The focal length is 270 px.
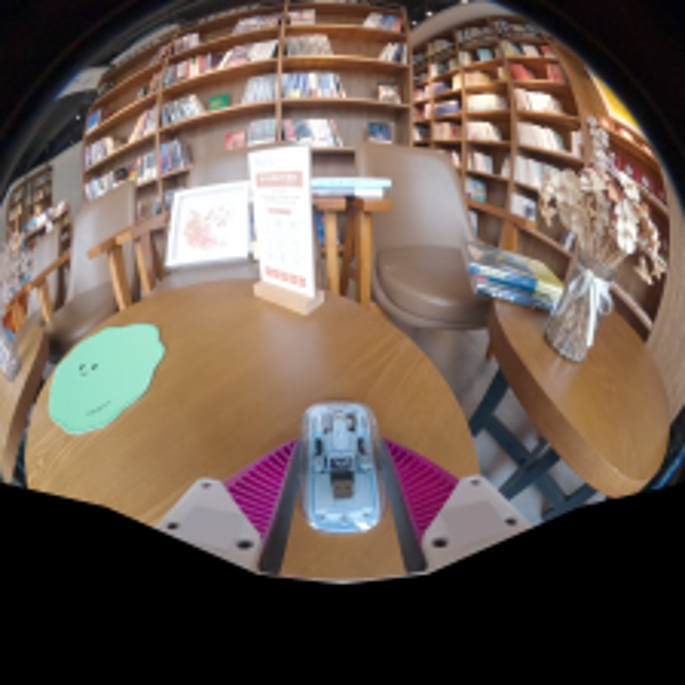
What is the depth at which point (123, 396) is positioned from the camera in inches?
8.77

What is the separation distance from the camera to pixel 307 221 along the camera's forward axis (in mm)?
290

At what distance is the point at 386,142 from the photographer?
1508 mm

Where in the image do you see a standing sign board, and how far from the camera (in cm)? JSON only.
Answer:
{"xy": [285, 230], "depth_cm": 31.6}

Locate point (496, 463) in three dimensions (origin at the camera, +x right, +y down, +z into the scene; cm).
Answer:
(48.2, 38.1, 67.0)

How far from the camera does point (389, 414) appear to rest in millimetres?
232

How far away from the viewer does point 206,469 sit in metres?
0.18

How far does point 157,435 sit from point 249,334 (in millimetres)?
168

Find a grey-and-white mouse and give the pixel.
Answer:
(337,460)

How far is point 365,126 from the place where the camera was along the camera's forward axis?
152.7 cm

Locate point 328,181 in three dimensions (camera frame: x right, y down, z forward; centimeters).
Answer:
(-3.5, -39.8, 58.3)

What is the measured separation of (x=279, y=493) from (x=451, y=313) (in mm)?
602

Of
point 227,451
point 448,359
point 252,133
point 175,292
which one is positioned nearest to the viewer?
point 227,451

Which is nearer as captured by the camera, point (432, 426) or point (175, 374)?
point (432, 426)

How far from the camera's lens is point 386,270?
719mm

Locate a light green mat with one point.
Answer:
(108,377)

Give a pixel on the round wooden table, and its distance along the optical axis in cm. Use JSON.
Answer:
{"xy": [230, 383], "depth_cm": 25.4}

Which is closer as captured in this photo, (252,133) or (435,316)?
(435,316)

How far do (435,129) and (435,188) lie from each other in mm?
2825

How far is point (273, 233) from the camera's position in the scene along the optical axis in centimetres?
33.1

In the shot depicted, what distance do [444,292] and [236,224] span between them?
0.67 meters
